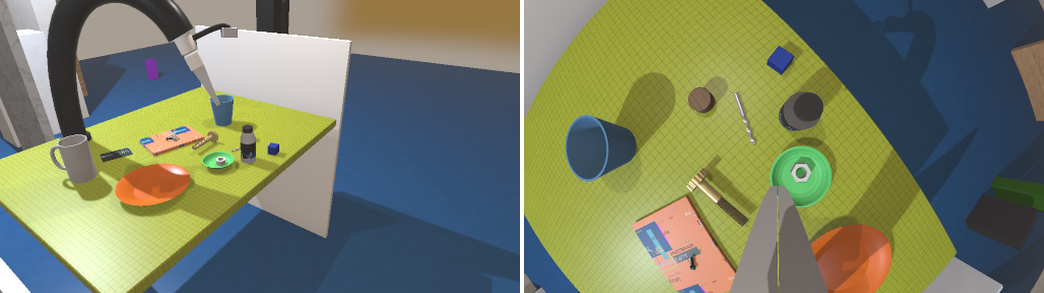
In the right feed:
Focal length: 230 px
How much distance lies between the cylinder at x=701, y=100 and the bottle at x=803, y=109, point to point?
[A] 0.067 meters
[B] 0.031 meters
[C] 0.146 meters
C
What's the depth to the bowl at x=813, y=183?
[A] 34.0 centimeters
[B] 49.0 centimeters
A
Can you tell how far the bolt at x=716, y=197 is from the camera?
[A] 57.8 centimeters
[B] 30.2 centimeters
B
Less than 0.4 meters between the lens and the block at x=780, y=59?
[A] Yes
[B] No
A
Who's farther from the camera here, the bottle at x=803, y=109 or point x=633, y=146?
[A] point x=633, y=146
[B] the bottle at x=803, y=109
A
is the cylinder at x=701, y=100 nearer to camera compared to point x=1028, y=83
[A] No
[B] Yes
B
